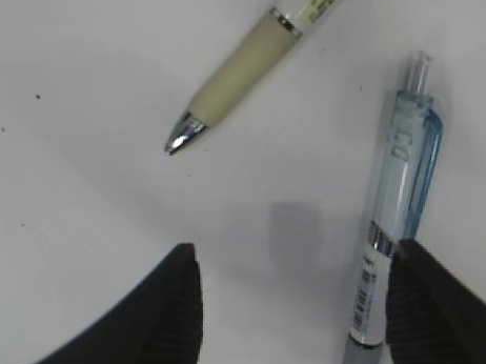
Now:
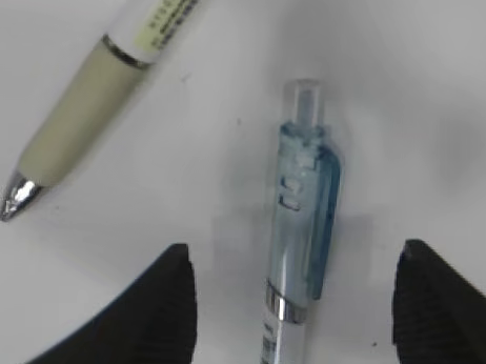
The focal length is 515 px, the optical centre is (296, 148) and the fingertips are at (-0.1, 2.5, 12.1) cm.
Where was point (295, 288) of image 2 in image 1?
[396, 227]
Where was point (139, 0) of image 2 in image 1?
out of view
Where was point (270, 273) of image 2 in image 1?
[376, 214]
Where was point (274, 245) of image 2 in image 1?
[382, 190]
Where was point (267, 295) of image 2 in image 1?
[370, 233]
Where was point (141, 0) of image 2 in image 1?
out of view
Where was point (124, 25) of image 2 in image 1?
[288, 1]
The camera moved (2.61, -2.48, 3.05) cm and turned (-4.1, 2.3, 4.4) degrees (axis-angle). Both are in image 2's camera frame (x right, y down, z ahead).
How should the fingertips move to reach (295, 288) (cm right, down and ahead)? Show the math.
Match in image 1: (396, 227)
Lens distortion: small
Without the rotation = (396, 227) rotated by (4.1, -2.3, -4.4) degrees = (378, 182)
Shift in y = 182 - 288 = -106 px
Pixels from centre = 182 - 148 = 34 px
Depth = (focal length * move down - pixels from centre * move ahead) / shift = (515 * (-2.48) - 34 * 3.05) / (-106) = (-1277.2 - 103.7) / (-106) = -1380.9 / (-106) = 13.0 cm
Right of the camera = (x - centre x) * depth / focal length = (295 - 296) * 13.0 / 515 = 0.0 cm
Down from the camera = (y - centre y) * depth / focal length = (288 - 148) * 13.0 / 515 = 3.5 cm
From the fingertips = (right, down, depth) - fingertips = (0.0, 3.5, 13.0) - (-0.1, 2.5, 12.1) = (0.1, 1.0, 0.9) cm
Would the fingertips close on that exact spot? maybe
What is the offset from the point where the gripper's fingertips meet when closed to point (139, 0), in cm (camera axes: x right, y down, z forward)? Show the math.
Match in image 1: out of view, so can't triangulate
Depth ≈ 11.1 cm
Right of the camera = (x - centre x) * depth / focal length = (139 - 296) * 11.1 / 515 = -3.4 cm
Down from the camera = (y - centre y) * depth / focal length = (0 - 148) * 11.1 / 515 = -3.2 cm
From the fingertips = (right, down, depth) - fingertips = (-3.4, -3.2, 11.1) - (-0.1, 2.5, 12.1) = (-3.3, -5.7, -1.0) cm
Would the fingertips close on that exact spot? no
